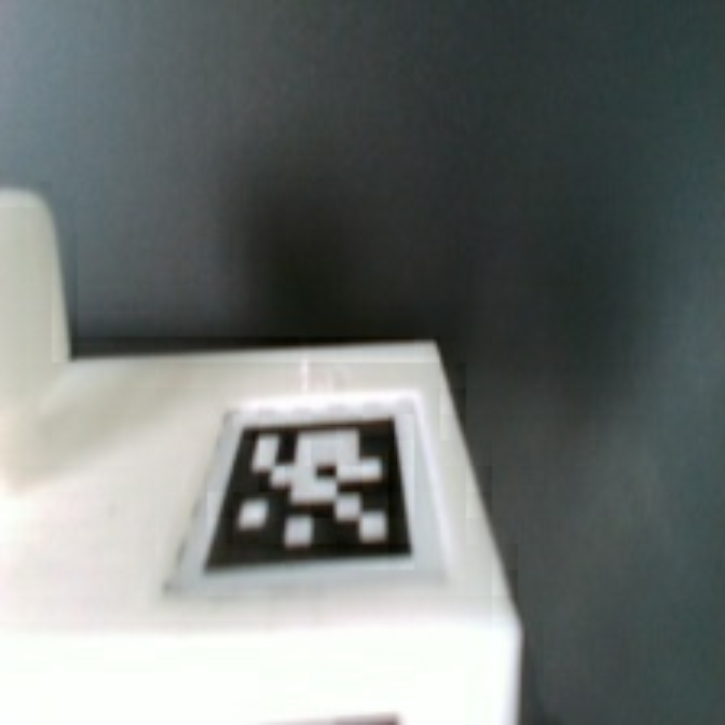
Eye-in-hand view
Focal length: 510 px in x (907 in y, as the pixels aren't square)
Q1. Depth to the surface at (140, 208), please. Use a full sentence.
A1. The camera sees the surface at (140, 208) at a depth of 9.4cm.

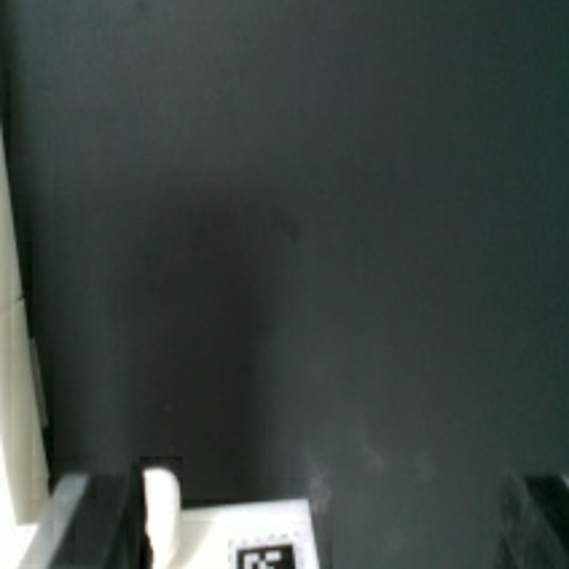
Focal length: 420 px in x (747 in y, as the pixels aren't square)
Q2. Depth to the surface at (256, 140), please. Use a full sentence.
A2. The camera sees the surface at (256, 140) at a depth of 19.6cm.

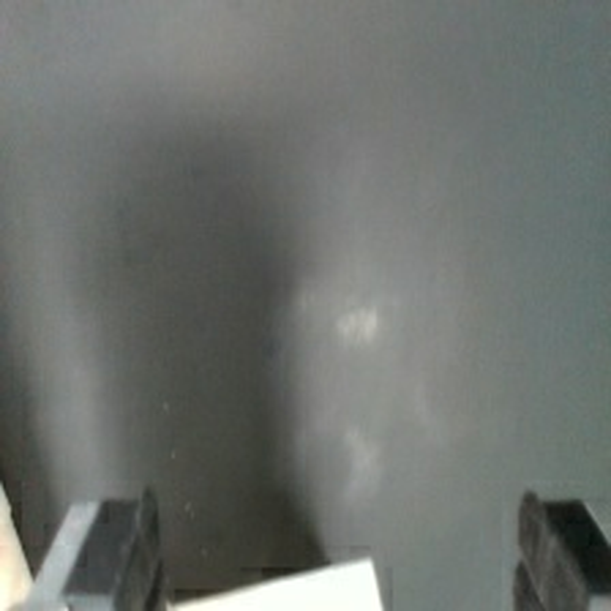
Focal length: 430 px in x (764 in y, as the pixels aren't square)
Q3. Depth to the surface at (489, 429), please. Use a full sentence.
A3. The camera sees the surface at (489, 429) at a depth of 18.5cm.

